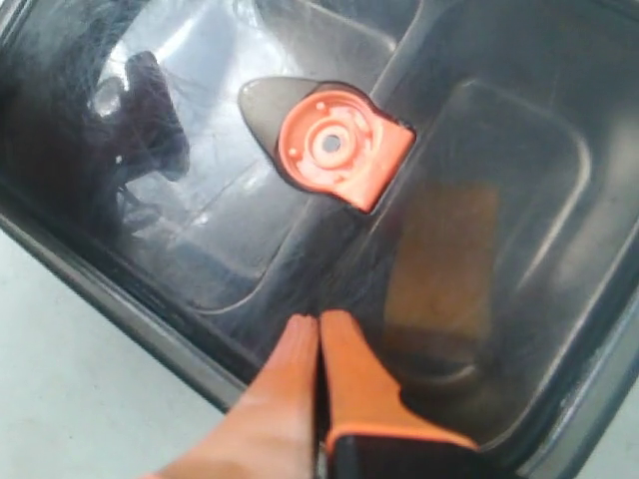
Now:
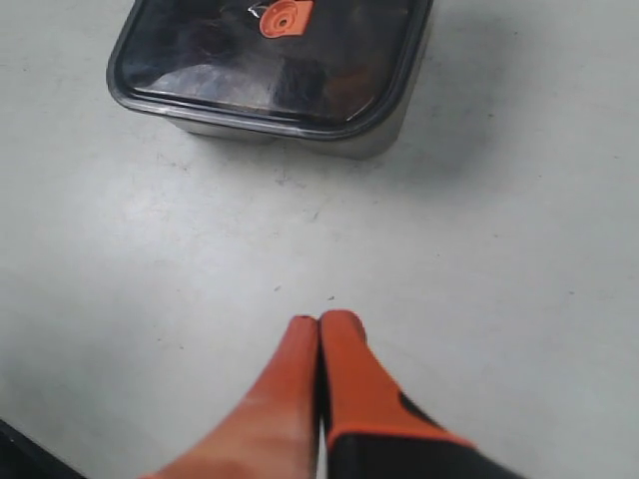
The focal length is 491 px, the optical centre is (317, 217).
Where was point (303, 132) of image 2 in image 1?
hidden
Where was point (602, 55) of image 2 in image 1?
out of view
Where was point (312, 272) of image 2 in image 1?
out of view
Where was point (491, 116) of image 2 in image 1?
out of view
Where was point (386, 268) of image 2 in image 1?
out of view
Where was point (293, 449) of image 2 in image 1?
on the gripper
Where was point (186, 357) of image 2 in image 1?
out of view
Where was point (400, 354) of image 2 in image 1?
out of view
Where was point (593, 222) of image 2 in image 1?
out of view
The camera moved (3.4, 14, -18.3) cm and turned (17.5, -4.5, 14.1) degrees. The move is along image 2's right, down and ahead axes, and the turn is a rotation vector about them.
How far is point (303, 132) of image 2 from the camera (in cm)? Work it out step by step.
Match in image 1: hidden, so can't triangulate
Depth by eye ~ 28.4 cm
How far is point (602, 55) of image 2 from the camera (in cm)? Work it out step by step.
Match in image 1: out of view, so can't triangulate
Depth by eye ~ 31.1 cm
